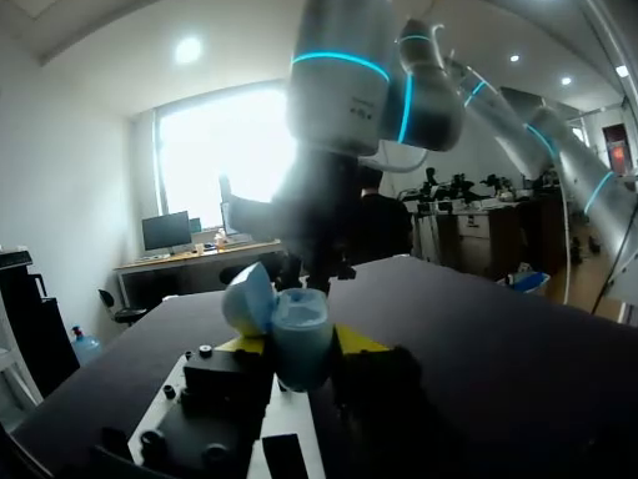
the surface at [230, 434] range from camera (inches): 2.1
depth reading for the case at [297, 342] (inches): 3.8
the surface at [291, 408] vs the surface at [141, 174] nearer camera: surface at [291, 408]
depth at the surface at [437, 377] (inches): 7.9
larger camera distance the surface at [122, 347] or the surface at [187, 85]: surface at [187, 85]
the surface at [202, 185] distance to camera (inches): 100.4
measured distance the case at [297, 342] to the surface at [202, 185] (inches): 110.5
